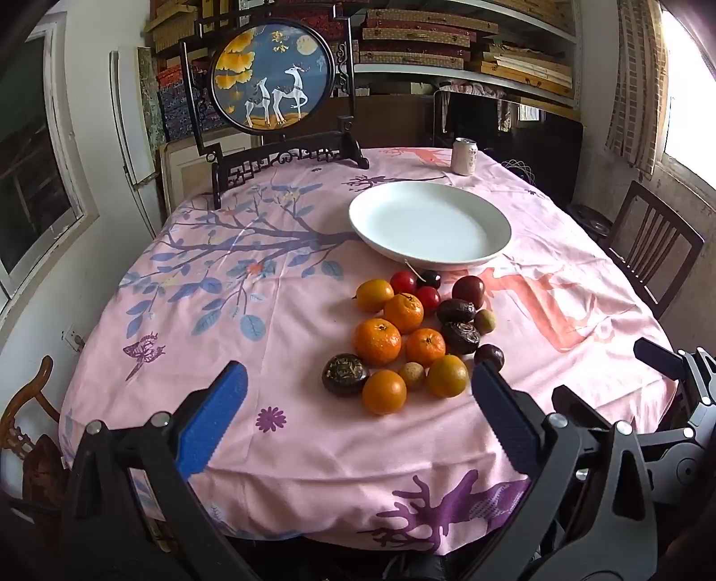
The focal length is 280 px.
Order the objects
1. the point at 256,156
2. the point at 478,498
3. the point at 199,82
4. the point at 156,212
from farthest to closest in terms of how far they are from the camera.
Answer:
the point at 156,212, the point at 256,156, the point at 199,82, the point at 478,498

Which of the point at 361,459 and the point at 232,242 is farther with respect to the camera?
the point at 232,242

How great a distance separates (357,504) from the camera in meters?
0.148

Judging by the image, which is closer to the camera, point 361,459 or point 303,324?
point 361,459

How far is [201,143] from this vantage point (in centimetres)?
49.1

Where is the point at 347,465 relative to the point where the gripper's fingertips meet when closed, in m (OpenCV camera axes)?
(-0.007, 0.091, 0.030)

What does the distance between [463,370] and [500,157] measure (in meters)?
1.430

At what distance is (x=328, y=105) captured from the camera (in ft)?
3.716

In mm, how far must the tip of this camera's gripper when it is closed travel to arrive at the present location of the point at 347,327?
159

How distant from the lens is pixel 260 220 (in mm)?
474

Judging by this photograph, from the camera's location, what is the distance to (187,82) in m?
0.385

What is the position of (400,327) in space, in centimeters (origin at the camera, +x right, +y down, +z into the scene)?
(4.1, 4.2, 26.4)

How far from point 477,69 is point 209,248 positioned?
1447mm

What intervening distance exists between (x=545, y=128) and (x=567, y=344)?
1.496 metres

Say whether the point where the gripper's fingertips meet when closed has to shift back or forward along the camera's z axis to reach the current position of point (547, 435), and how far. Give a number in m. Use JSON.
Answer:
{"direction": "back", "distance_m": 0.072}

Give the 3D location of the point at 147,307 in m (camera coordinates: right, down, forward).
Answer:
(-0.305, 0.035, 0.312)

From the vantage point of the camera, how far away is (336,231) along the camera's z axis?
1.395 ft

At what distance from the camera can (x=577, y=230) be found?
415 mm

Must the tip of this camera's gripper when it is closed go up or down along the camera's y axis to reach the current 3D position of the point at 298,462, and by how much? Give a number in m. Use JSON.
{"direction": "down", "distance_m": 0.095}

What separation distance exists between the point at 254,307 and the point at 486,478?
11.73 inches

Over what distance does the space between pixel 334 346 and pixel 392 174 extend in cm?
48.4

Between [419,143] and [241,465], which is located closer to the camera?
[241,465]

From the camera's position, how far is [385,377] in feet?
0.685

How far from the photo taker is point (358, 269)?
359mm

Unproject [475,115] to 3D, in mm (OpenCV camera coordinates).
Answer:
(588, -843, 1094)

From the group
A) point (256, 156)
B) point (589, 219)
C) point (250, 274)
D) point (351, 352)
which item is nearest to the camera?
point (351, 352)

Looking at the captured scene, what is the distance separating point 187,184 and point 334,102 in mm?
904
